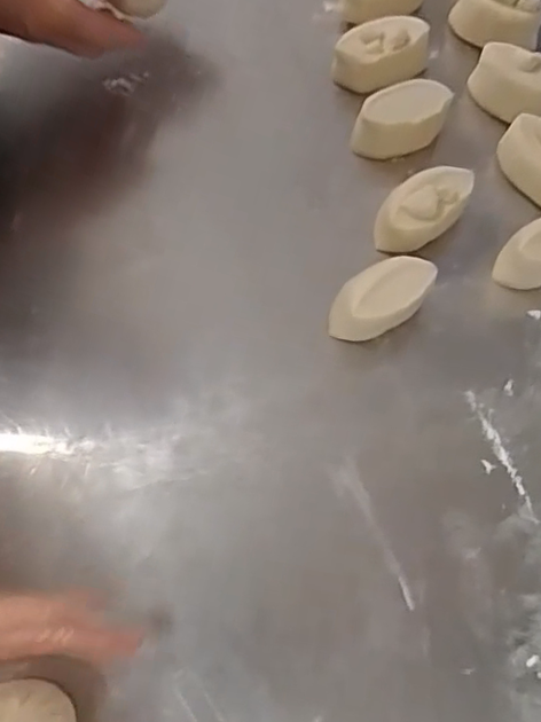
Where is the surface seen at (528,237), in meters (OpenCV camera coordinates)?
(0.156, -0.074, 0.406)

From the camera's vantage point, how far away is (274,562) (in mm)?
374

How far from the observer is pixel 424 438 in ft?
1.297

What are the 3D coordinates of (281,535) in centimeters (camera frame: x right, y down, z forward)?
(0.6, 9.8, 37.8)

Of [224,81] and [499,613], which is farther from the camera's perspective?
[224,81]

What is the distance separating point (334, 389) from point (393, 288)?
71 millimetres

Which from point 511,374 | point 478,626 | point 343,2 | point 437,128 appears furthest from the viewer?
point 343,2

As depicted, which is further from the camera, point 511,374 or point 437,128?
point 437,128

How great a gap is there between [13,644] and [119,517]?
85mm

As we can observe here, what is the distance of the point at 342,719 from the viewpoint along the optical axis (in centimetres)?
34.2

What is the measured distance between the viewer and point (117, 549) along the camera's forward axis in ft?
1.237

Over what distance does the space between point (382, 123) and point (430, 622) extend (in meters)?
0.307

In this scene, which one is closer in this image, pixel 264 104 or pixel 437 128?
pixel 437 128

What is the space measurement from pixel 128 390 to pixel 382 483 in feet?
0.519

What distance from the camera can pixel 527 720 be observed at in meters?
0.340

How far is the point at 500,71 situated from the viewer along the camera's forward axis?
47.1cm

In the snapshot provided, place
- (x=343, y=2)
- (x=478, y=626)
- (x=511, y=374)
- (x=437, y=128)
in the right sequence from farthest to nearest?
(x=343, y=2), (x=437, y=128), (x=511, y=374), (x=478, y=626)

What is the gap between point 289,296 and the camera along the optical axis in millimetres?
431

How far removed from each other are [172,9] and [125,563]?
1.391ft

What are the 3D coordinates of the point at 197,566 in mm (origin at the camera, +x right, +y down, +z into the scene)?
(-40, 114, 375)

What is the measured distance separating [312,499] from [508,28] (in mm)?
369

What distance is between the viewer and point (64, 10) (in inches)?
15.51

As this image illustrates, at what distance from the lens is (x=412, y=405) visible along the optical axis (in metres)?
0.404
